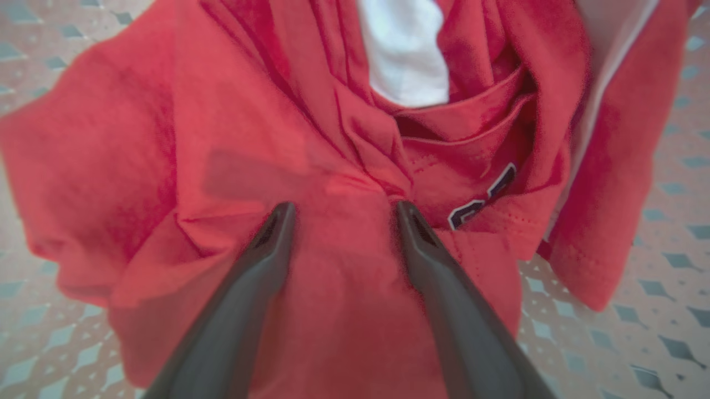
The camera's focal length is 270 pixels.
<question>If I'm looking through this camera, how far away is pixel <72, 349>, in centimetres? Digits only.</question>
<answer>10.0</answer>
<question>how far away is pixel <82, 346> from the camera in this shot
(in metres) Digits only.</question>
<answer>0.103</answer>
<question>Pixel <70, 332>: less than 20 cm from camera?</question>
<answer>Yes.</answer>
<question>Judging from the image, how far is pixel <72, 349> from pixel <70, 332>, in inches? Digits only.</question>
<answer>0.3</answer>
